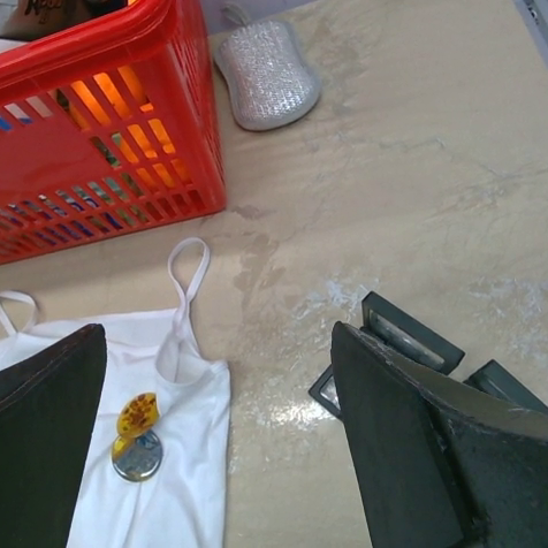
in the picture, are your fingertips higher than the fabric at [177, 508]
Yes.

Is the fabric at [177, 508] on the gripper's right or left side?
Left, I think.

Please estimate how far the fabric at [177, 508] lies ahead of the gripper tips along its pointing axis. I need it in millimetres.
Looks like 5 mm.

